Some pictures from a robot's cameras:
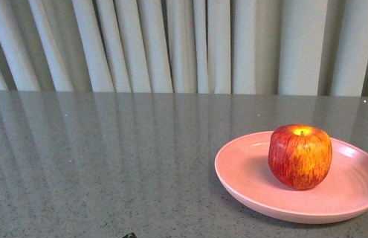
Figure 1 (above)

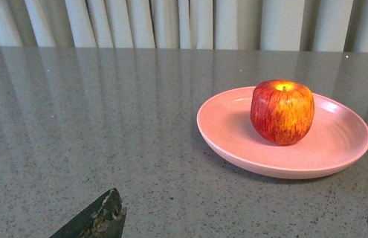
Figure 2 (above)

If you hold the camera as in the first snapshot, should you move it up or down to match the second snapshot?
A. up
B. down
B
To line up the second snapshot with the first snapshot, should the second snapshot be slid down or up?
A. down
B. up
A
